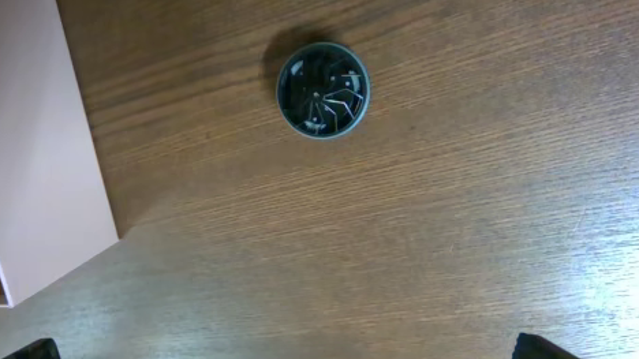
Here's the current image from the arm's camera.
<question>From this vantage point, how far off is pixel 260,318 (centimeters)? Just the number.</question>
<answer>32.6</answer>
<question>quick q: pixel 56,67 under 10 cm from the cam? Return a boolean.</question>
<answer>False</answer>
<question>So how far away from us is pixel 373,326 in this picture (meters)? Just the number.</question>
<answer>0.310</answer>
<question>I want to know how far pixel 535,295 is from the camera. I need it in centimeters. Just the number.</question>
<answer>28.4</answer>
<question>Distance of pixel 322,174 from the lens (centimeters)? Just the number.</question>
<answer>28.9</answer>
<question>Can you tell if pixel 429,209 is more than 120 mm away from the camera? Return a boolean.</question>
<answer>True</answer>
